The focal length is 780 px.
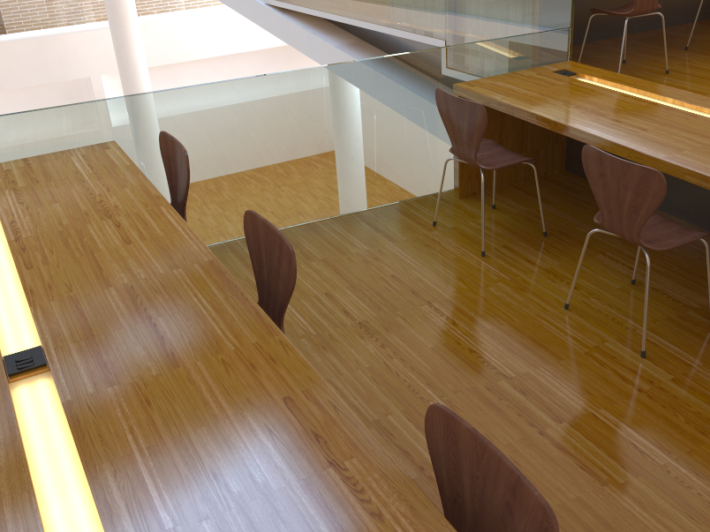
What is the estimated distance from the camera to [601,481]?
7.31 feet

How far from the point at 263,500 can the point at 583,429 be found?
135 centimetres

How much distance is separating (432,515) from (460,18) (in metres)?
4.07

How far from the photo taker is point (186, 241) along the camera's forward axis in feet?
8.02

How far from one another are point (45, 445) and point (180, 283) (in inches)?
25.8

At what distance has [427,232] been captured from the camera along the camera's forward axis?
3796 millimetres

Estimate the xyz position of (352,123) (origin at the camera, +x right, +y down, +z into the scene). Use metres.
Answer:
(-0.01, -0.70, 3.85)

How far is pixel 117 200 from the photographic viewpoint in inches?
110

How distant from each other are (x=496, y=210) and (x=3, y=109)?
1191 cm

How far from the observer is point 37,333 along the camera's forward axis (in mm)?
2052

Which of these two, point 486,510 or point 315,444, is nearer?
point 486,510

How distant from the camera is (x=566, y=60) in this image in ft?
13.8

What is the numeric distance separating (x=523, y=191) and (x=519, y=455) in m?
2.11

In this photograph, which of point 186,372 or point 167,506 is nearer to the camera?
point 167,506

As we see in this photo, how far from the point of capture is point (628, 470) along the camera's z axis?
226 cm

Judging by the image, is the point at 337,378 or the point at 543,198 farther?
the point at 543,198

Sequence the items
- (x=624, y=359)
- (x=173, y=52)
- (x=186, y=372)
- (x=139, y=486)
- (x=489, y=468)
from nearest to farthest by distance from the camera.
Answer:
(x=489, y=468) < (x=139, y=486) < (x=186, y=372) < (x=624, y=359) < (x=173, y=52)

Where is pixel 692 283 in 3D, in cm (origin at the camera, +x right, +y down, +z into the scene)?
(140, 7, 319)

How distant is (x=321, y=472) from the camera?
148cm

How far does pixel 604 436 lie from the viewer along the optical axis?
2398 millimetres

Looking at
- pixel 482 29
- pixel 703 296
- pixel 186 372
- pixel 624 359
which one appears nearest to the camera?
pixel 186 372

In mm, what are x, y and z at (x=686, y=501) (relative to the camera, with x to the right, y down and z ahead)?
(924, 657, 2133)

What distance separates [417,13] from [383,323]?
114 inches
